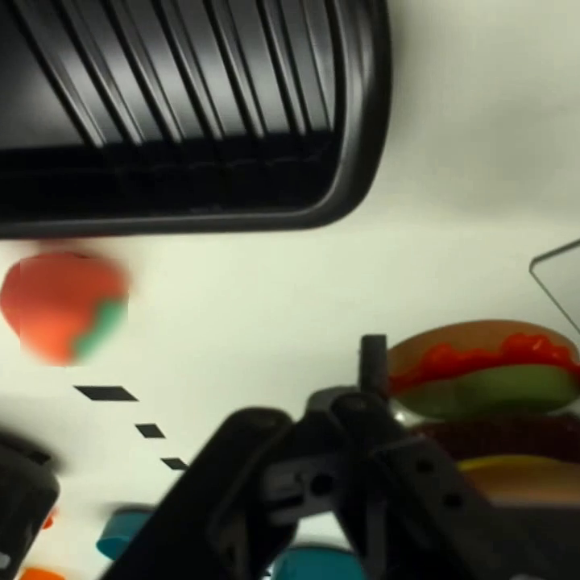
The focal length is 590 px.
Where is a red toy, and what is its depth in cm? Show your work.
Pixel: (63, 300)
Edge pixels: (21, 342), (101, 254)
Size in the image = sqrt((101 - 21)^2 + (342 - 254)^2) = 119 px
Actual size ≈ 5.5 cm
Depth = focal length * actual size / size in the image = 590 * 5.5 / 119 = 27.3 cm
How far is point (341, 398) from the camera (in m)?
0.124
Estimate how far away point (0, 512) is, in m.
0.441
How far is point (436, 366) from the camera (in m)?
0.161
